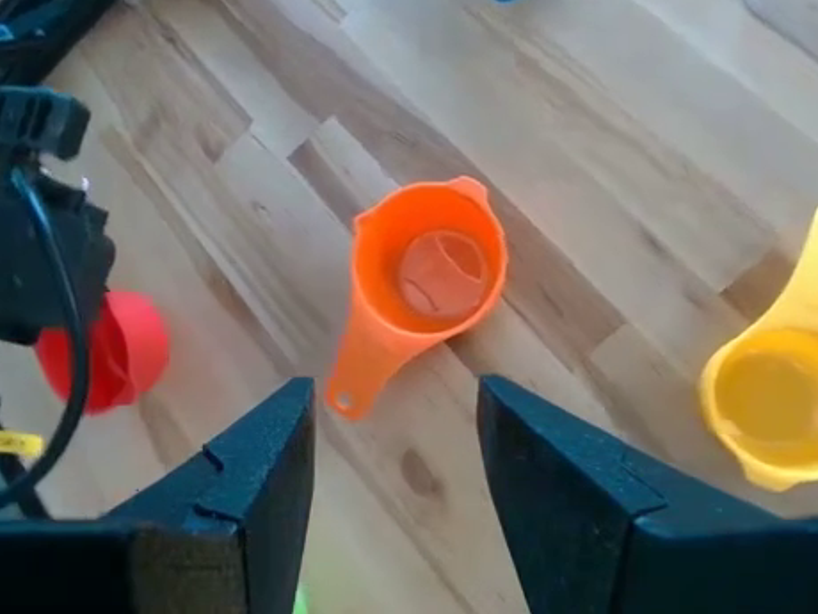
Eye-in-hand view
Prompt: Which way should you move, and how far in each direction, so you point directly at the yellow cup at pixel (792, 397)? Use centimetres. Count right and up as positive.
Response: (22.0, -9.6)

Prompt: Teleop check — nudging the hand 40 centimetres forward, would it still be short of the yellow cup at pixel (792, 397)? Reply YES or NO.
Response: NO

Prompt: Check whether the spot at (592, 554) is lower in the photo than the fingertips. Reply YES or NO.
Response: YES

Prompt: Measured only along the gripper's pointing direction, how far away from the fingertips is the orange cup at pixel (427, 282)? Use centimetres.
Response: 25.0

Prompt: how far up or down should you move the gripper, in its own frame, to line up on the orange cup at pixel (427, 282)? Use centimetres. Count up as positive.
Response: -6.2

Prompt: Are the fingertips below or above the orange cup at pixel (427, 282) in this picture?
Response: below

